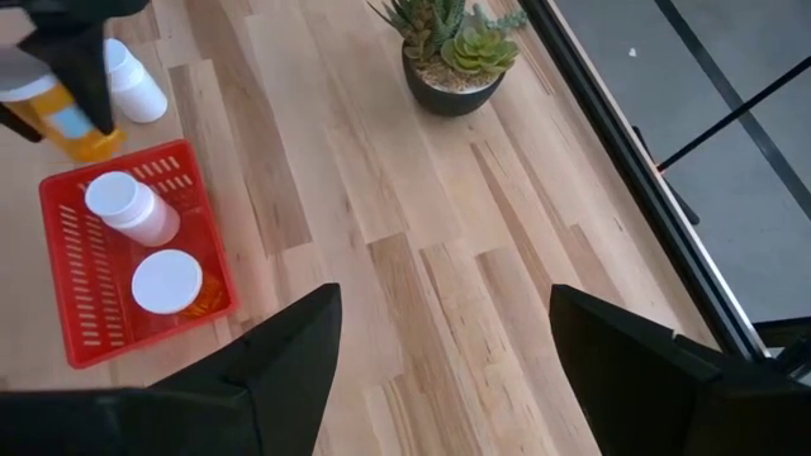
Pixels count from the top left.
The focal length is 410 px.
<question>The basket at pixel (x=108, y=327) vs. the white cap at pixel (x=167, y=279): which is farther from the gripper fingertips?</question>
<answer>the basket</answer>
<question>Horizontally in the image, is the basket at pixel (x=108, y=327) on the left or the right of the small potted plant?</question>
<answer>left</answer>
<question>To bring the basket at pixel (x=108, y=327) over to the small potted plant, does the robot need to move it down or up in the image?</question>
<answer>up</answer>
